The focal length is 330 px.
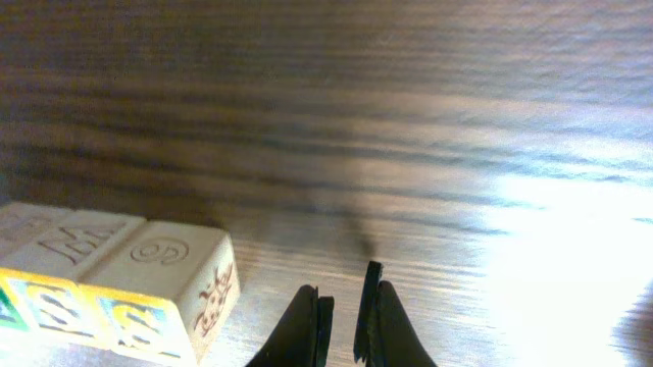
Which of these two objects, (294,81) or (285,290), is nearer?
(294,81)

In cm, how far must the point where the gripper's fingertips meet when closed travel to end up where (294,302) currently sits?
2.0

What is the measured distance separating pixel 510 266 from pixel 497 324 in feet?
0.076

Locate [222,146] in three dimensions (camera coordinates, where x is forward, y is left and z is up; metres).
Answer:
(0.093, 0.028, 0.010)

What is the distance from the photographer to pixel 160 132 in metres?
0.095

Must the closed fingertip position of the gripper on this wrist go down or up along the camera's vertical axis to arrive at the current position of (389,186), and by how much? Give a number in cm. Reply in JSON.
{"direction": "up", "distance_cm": 3.4}

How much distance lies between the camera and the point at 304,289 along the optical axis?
85 mm

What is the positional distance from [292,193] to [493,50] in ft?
0.197

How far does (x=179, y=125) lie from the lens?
0.305 feet

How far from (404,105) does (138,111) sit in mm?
74

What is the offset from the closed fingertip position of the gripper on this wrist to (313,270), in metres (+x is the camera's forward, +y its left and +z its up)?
(0.012, 0.003, 0.006)

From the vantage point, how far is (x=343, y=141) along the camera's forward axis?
84mm

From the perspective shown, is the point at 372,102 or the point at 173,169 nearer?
the point at 372,102

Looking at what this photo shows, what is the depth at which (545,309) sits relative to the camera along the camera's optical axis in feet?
0.308

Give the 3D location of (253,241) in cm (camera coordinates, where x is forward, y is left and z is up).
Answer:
(10.7, 2.3, -1.9)

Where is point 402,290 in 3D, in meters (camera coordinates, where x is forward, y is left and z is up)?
(0.103, -0.025, -0.033)

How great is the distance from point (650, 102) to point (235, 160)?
95 millimetres

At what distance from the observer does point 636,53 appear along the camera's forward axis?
0.063 metres

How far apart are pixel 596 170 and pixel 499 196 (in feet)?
0.067

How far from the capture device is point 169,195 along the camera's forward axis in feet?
0.347

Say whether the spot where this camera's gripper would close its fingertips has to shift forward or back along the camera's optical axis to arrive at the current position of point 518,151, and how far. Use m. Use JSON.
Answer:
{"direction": "back", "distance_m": 0.019}

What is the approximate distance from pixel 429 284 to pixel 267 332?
6.6 centimetres

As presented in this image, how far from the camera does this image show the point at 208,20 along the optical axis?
0.078m

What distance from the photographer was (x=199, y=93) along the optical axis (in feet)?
0.285

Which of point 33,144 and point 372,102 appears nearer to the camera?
point 372,102
